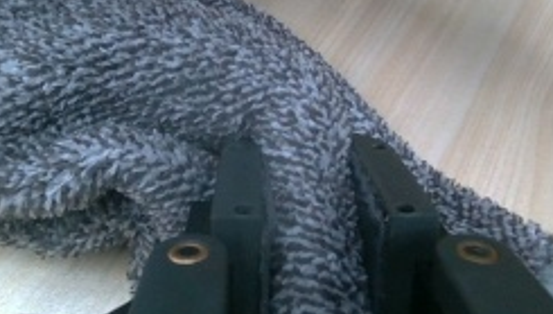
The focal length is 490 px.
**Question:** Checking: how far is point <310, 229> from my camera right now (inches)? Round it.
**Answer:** 3 in

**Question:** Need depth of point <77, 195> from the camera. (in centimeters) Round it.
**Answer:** 8 cm

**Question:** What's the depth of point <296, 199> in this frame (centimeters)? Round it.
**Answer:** 8 cm

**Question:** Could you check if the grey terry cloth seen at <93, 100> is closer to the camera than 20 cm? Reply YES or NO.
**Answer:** YES

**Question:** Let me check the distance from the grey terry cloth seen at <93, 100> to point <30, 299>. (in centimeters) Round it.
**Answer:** 6 cm

